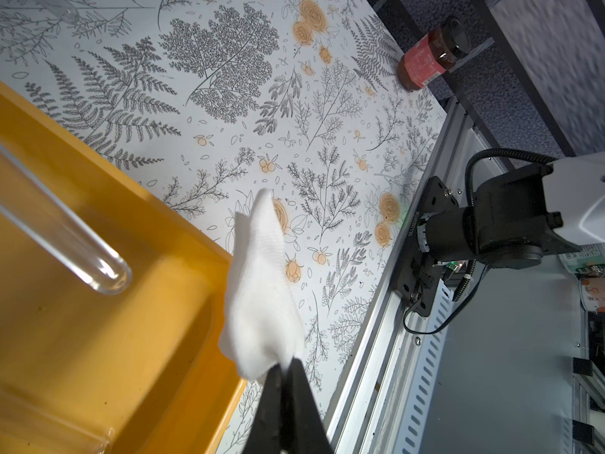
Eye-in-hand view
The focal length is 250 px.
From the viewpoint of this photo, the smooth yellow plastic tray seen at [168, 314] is 19 cm away.
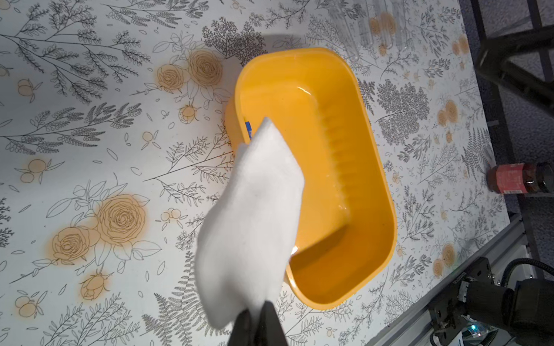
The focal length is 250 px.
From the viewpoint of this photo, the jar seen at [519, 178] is 54 cm away.
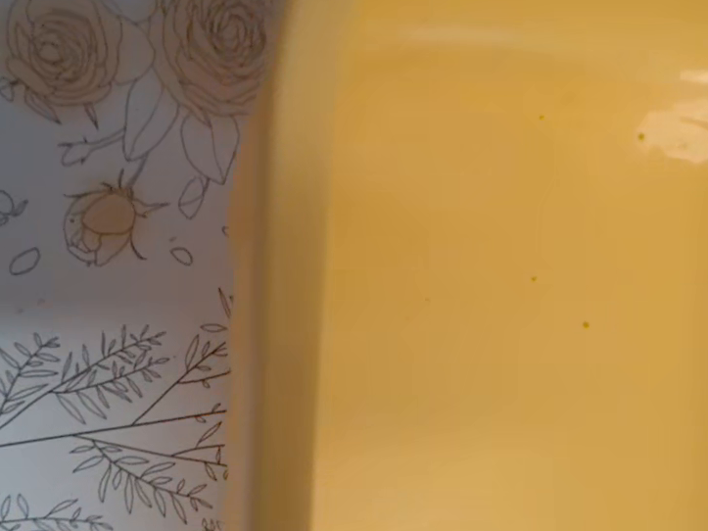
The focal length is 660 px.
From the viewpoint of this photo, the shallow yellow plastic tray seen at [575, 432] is 14 cm away.
